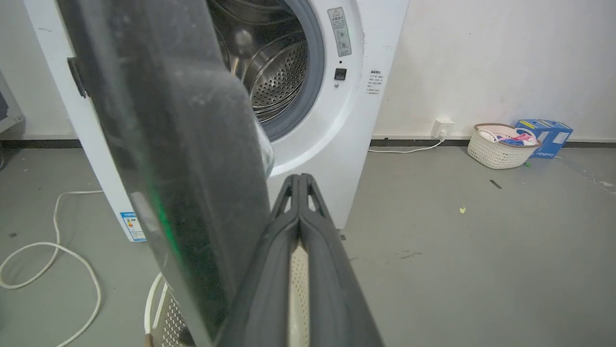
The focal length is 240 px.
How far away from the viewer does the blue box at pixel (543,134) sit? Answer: Roughly 47.6 in from the viewpoint.
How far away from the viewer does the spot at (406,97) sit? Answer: Roughly 43.6 in from the viewpoint.
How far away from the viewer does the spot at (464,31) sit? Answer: Roughly 38.1 in from the viewpoint.
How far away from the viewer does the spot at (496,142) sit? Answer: Roughly 43.6 in from the viewpoint.
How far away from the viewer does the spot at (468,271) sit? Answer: Roughly 26.9 in from the viewpoint.
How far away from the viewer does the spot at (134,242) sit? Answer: Roughly 25.6 in from the viewpoint.
